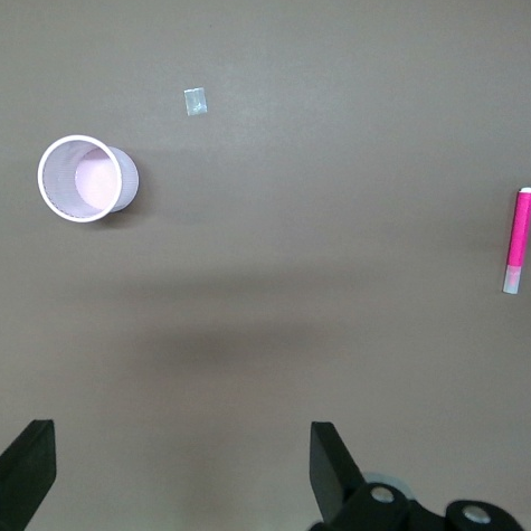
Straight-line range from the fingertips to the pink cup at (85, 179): 17 inches.
